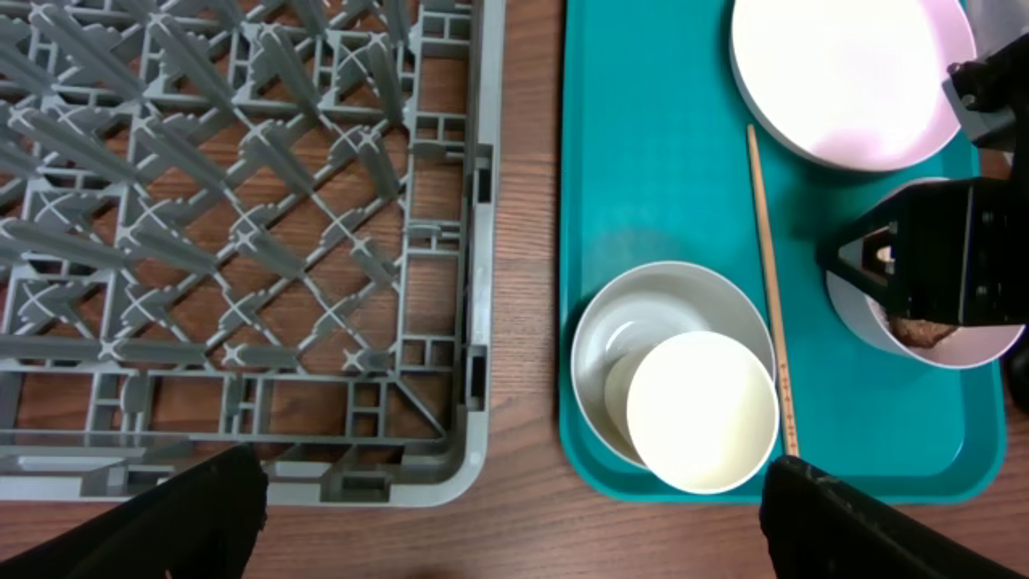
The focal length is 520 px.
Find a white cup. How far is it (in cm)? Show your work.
Location: (692, 401)
Opposite edges: (654, 348), (750, 477)
Size in the image = √((750 - 654)² + (477 - 348)²) = 161 px
Physical size ≈ 7.7 cm
Distance from the camera = focal length · physical size / size in the image = 520 · 7.7 / 161 = 24.9 cm
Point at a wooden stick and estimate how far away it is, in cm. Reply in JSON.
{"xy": [751, 135], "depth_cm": 36.7}
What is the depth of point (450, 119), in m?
0.335
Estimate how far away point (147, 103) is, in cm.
31.8
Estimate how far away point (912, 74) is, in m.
0.383
